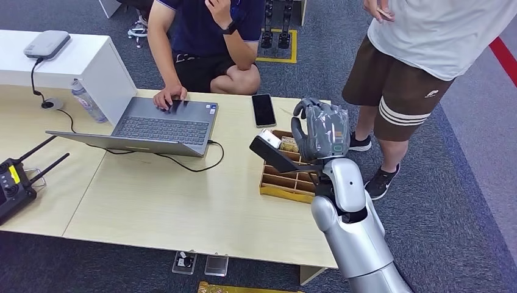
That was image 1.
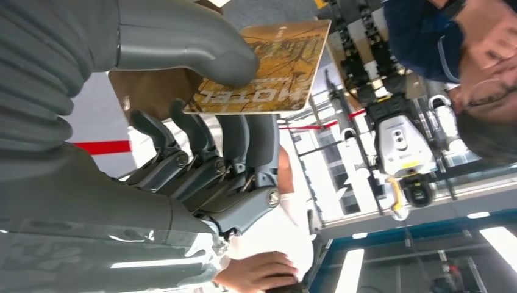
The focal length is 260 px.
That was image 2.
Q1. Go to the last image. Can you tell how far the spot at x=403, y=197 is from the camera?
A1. 1.79 m

